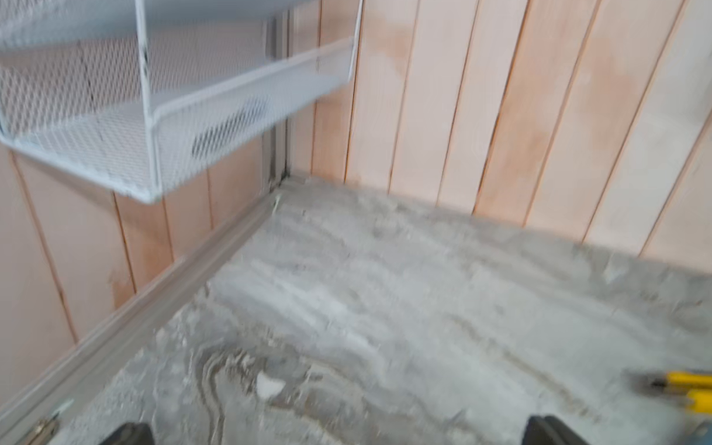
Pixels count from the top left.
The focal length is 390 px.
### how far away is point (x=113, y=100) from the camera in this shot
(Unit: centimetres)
About 29.5 cm.

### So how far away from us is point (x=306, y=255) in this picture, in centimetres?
About 39.9 cm.

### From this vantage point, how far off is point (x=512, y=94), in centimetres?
About 47.5 cm.

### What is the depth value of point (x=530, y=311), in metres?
About 0.369 m.

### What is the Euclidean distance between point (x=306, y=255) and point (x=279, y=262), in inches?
About 1.1 in.

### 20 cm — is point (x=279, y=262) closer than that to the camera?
Nope.

